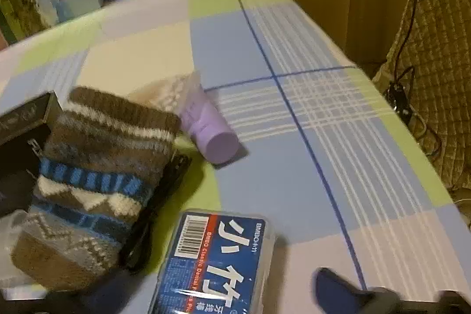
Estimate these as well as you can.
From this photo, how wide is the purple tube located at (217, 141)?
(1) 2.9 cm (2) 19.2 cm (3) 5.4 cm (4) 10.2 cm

(1)

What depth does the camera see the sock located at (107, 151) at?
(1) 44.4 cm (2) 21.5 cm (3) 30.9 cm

(2)

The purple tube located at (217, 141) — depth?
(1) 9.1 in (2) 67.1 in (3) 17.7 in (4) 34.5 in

(1)

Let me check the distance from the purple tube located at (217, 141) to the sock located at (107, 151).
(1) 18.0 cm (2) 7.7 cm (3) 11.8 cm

(2)

